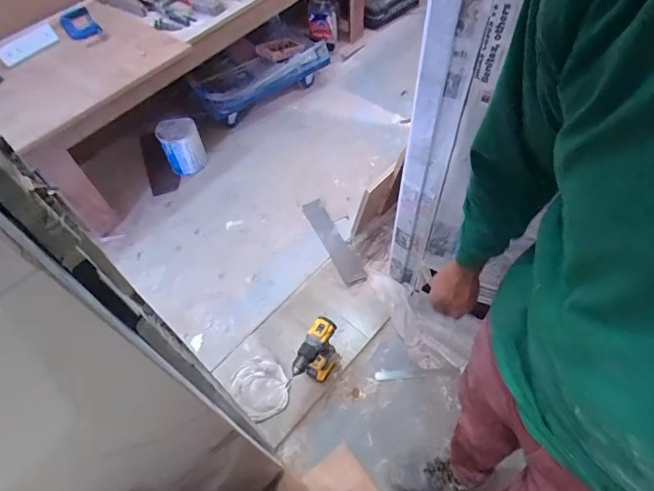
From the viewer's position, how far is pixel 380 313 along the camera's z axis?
1410 millimetres

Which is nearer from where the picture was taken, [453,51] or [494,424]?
[494,424]

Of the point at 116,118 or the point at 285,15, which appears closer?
the point at 116,118

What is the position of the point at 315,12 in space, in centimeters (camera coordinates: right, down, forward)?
(-5.3, -108.0, 191.9)

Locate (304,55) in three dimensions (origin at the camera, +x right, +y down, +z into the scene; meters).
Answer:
(-0.101, -0.869, 1.902)

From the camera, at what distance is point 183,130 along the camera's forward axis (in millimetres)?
1649

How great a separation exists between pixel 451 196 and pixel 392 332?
57.1 centimetres

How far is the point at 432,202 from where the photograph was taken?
106.7 cm

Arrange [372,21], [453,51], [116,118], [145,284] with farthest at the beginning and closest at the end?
1. [372,21]
2. [145,284]
3. [116,118]
4. [453,51]

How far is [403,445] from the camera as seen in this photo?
1.219 m

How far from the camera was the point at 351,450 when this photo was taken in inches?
48.12

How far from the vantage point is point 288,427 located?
125.0cm

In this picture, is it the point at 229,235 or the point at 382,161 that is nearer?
the point at 229,235

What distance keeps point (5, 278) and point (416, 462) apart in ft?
3.883

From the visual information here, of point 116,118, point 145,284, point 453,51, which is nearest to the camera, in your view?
point 453,51

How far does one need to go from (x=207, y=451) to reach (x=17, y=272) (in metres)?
0.521

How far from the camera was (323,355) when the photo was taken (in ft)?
4.134

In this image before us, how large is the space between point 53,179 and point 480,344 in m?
1.559

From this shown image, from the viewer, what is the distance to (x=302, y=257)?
5.125 feet

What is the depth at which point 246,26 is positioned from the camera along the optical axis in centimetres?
159.0

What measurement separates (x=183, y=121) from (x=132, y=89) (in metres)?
0.344

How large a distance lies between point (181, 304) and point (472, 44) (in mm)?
1302

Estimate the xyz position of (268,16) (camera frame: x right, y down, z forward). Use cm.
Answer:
(-23.1, -90.3, 163.9)
